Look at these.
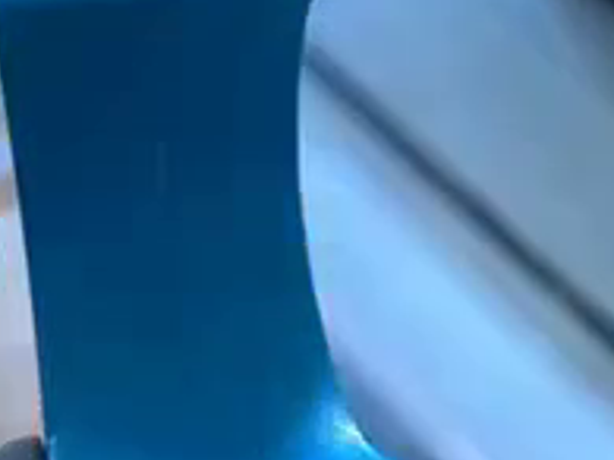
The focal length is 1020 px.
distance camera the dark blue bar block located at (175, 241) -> I'd say 0.09 m.
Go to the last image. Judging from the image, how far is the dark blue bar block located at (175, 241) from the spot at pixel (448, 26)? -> I'd say 2.40 m.
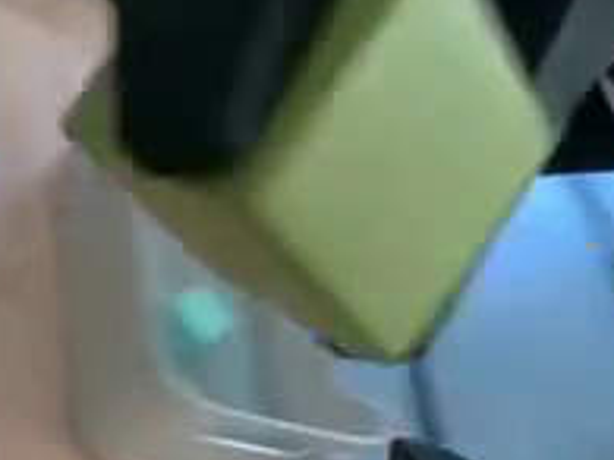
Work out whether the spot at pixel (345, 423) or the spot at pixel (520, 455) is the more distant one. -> The spot at pixel (520, 455) is deeper.
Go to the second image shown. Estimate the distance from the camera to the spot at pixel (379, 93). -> It's about 0.11 m away.
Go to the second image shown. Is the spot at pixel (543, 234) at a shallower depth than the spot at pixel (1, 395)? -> No.
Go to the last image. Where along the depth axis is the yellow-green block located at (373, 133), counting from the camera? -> About 0.11 m from the camera.
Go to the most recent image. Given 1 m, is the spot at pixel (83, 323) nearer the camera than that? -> Yes.
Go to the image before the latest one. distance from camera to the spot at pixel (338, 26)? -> Roughly 2.27 m.
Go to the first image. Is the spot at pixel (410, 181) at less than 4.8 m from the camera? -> Yes.
